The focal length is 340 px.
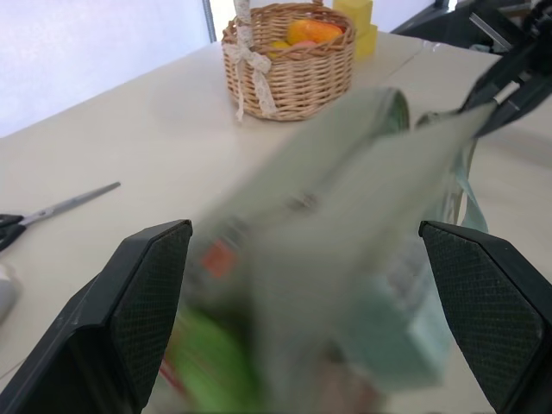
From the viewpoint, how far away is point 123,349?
6.2 centimetres

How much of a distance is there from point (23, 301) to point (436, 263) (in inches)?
13.88

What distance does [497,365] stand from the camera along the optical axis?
0.067 meters

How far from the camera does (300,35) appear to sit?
20.08 inches

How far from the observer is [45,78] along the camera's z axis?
0.642 m

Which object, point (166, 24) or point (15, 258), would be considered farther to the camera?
point (166, 24)

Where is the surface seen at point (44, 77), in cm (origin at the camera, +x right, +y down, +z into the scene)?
(-44.1, -24.9, 64.0)

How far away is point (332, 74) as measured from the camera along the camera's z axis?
0.446 meters

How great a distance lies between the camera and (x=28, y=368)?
0.172 ft

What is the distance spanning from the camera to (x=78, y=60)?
67.1 cm

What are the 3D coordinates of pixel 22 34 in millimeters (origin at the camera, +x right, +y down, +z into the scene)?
(-444, -303, 589)

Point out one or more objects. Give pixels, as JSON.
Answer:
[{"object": "green plush keychain", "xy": [207, 357]}]

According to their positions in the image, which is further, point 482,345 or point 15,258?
point 15,258

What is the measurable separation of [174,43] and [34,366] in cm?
90.2

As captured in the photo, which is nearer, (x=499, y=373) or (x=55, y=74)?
(x=499, y=373)

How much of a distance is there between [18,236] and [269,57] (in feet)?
1.133

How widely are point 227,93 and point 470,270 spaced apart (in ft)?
1.711

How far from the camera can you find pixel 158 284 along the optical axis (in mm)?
77
